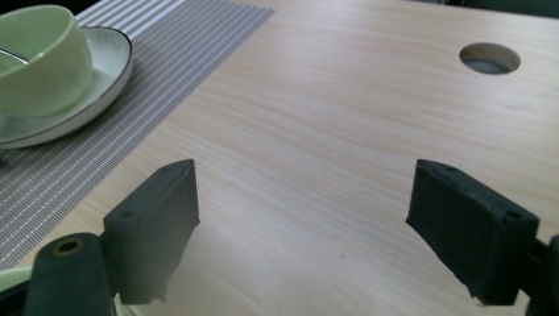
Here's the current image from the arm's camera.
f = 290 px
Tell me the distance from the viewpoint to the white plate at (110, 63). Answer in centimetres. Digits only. 32.4
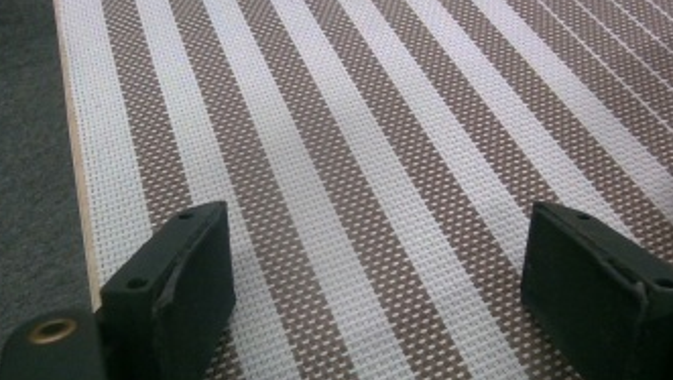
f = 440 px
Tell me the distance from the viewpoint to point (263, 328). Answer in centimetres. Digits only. 10.0
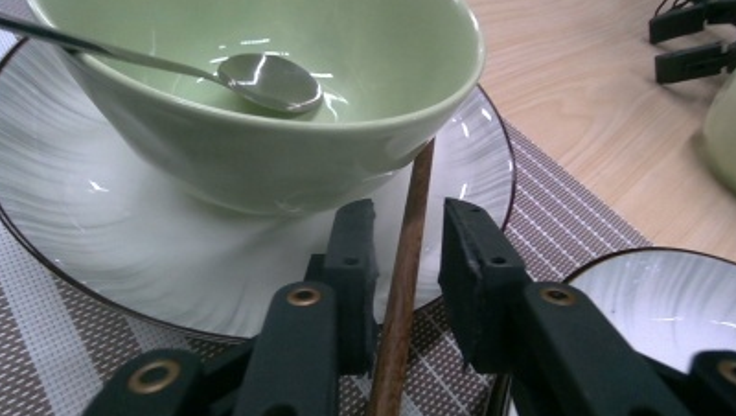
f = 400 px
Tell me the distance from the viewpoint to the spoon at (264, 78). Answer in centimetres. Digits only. 16.2
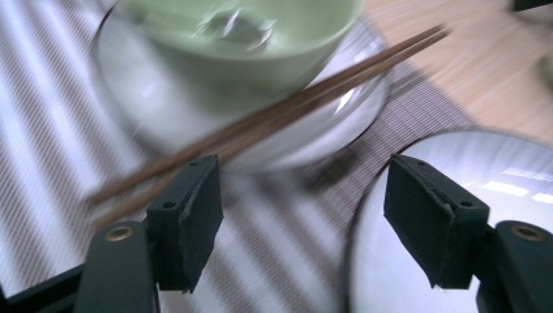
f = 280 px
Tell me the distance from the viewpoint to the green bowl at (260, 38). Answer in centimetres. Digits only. 19.8
